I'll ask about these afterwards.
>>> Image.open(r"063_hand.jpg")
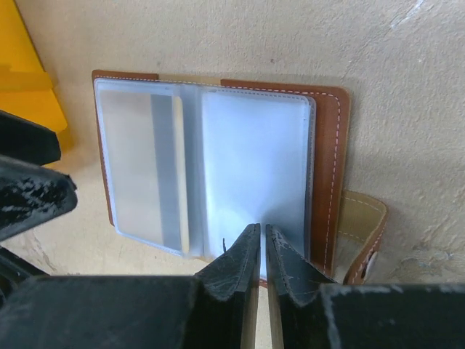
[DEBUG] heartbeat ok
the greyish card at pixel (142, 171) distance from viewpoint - 0.18 meters
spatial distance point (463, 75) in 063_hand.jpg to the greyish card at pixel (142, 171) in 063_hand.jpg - 0.15 meters
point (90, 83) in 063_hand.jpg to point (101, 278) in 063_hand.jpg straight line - 0.20 meters
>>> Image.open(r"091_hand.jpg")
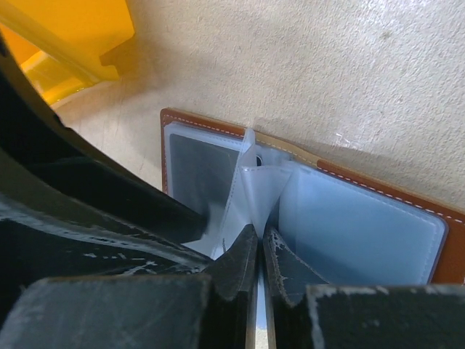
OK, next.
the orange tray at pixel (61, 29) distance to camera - 0.15 meters
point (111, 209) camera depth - 0.14 meters
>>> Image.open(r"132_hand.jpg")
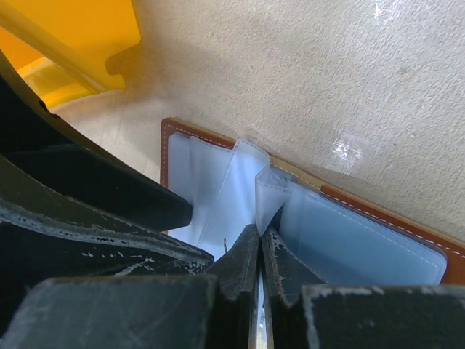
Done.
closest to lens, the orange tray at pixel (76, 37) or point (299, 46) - point (299, 46)
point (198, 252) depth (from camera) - 0.13 meters
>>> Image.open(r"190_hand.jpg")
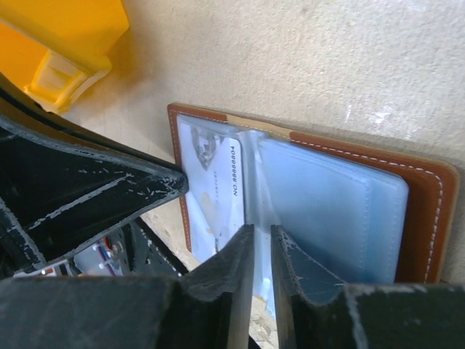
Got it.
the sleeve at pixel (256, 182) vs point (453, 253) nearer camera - point (453, 253)
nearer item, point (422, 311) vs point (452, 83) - point (422, 311)
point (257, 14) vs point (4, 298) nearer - point (4, 298)
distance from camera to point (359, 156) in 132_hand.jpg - 0.11 meters
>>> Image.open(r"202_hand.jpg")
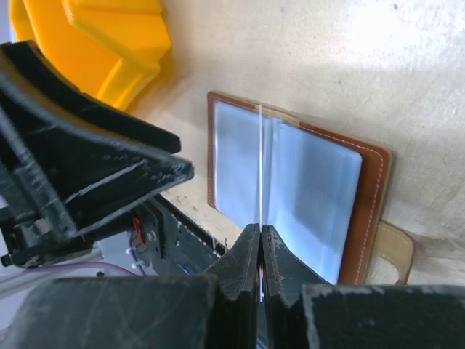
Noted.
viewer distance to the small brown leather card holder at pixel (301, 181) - 0.19 meters
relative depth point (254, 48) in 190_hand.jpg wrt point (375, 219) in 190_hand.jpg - 0.03 meters
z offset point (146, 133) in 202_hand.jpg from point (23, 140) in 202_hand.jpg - 0.08 meters
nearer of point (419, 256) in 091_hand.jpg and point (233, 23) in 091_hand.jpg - point (419, 256) in 091_hand.jpg
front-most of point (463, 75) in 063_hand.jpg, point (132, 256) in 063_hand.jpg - point (463, 75) in 063_hand.jpg
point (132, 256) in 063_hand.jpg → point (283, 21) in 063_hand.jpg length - 0.19 meters
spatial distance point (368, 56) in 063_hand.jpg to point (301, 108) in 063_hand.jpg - 0.03 meters
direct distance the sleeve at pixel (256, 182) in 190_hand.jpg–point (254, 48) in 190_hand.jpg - 0.06 meters
